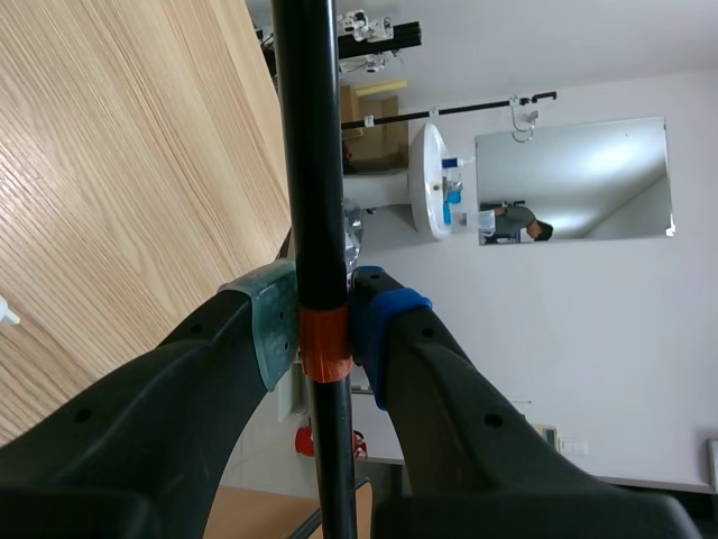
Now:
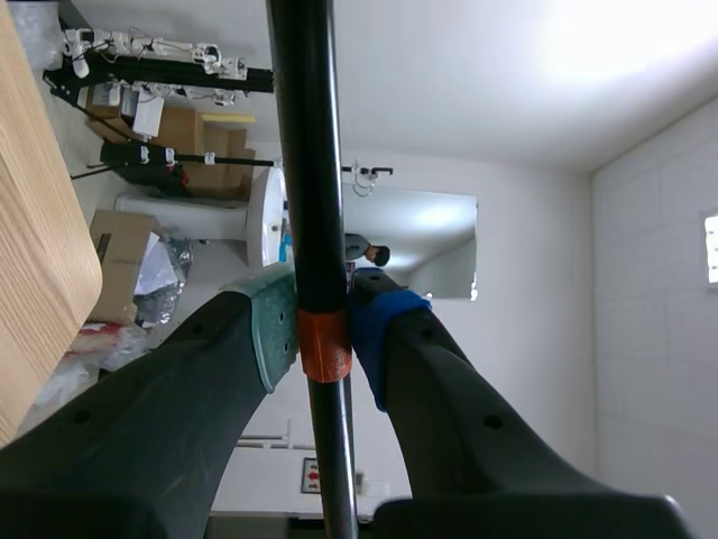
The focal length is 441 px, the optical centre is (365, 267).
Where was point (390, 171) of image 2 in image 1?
[554, 95]
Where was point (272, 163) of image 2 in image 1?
[427, 114]
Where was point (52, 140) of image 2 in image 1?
[258, 48]
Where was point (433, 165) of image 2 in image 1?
[602, 91]
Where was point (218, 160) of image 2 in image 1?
[376, 121]
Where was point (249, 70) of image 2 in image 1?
[395, 27]
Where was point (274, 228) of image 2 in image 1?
[435, 187]
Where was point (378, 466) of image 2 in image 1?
[572, 422]
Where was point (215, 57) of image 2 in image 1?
[363, 22]
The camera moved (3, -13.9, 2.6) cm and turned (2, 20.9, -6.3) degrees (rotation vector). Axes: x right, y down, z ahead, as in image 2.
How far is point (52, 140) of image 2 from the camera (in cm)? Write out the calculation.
Match in image 1: (258, 48)
Lens distortion: small
With the camera's turn undone = (258, 48) rotated by (-2, -20.9, 6.3) degrees = (96, 12)
Parallax in y = 12 - 140 = -128 px
Pixels from centre = 12 - 267 = -255 px
Depth = (focal length * move down - pixels from centre * move ahead) / parallax = (441 * (-13.9) - (-255) * 2.6) / (-128) = (-6129.9 - (-663)) / (-128) = -5466.9 / (-128) = 42.7 cm
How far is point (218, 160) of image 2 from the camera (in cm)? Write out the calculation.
Match in image 1: (376, 121)
Lens distortion: small
With the camera's turn undone = (376, 121) rotated by (-2, -20.9, 6.3) degrees = (227, 124)
Parallax in y = 124 - 160 = -36 px
Pixels from centre = 124 - 267 = -143 px
Depth = (focal length * move down - pixels from centre * move ahead) / parallax = (441 * (-13.9) - (-143) * 2.6) / (-36) = (-6129.9 - (-371.8)) / (-36) = -5758.1 / (-36) = 159.9 cm
